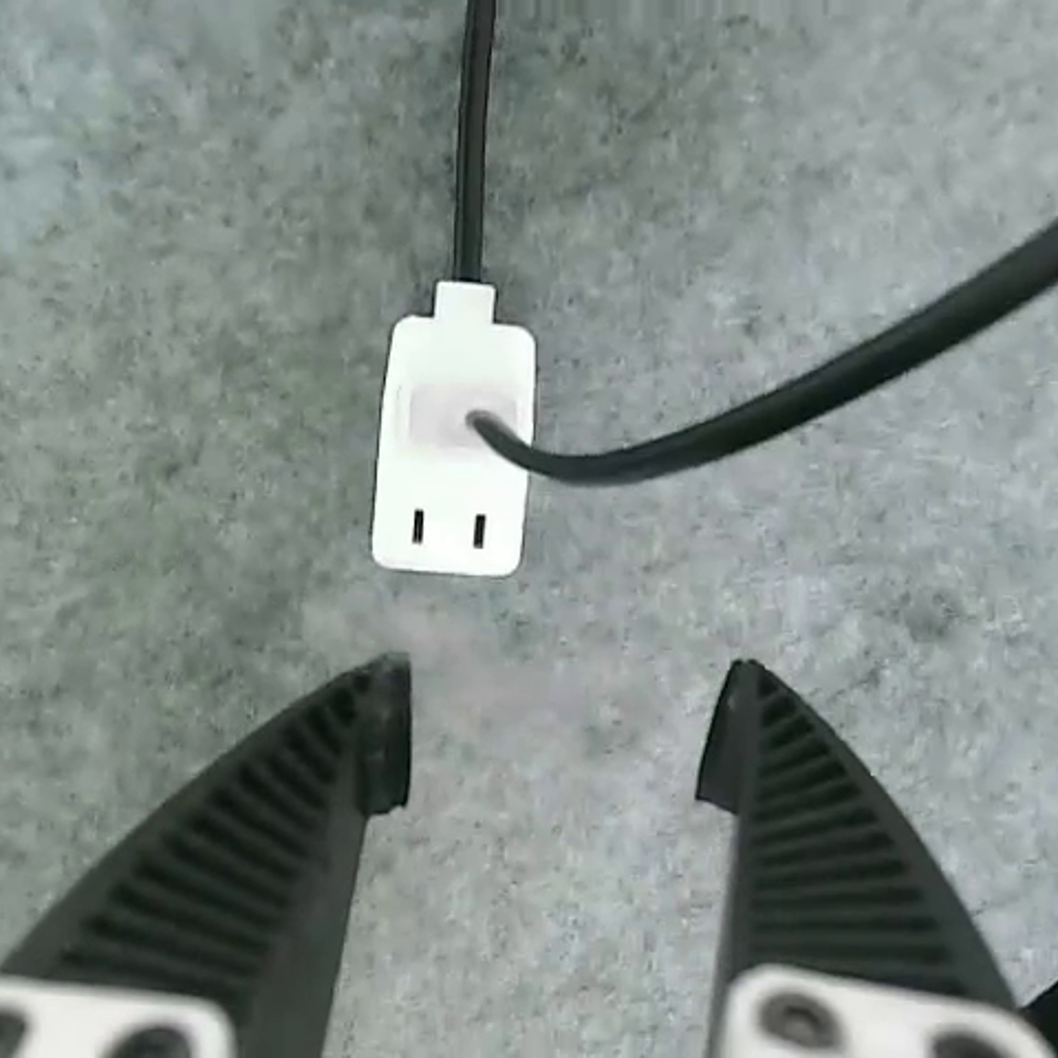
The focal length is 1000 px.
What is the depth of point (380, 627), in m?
0.221
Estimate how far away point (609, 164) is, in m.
0.206
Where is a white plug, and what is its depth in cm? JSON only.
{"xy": [450, 501], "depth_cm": 19.4}
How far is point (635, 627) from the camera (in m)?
0.225
